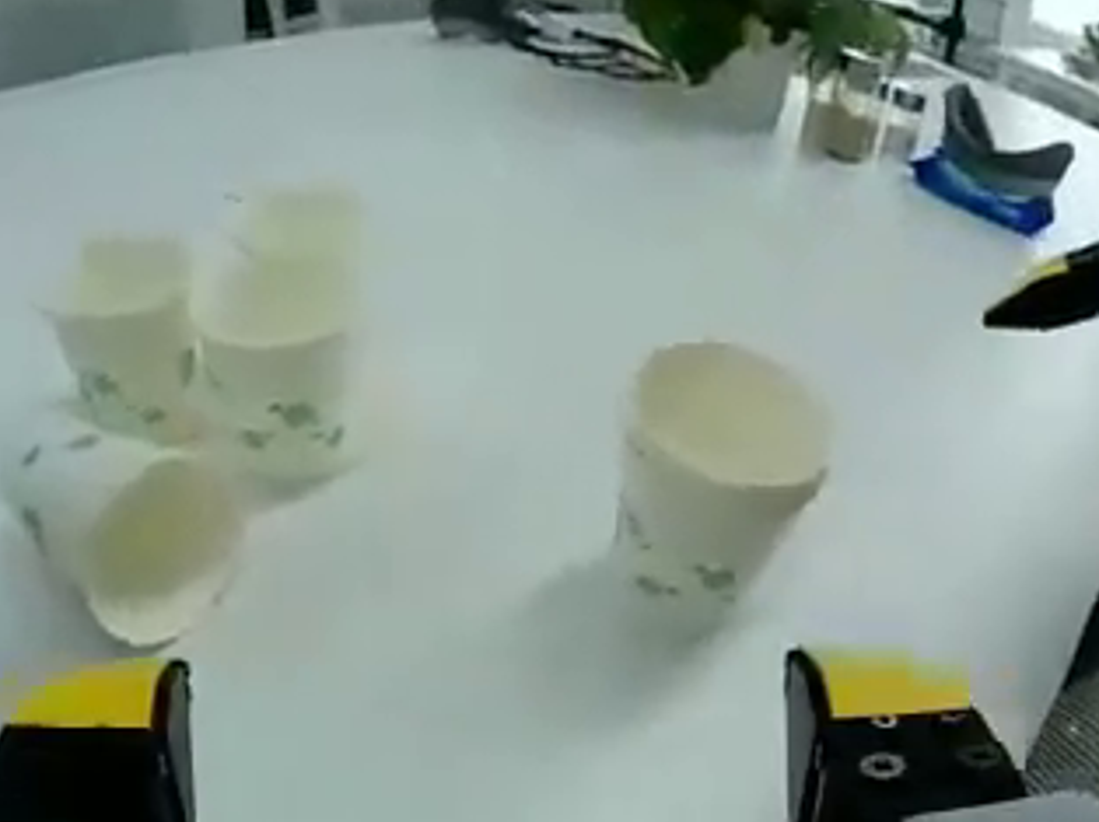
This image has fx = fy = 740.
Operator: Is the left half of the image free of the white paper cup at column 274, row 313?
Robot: no
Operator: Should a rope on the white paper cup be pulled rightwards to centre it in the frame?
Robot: yes
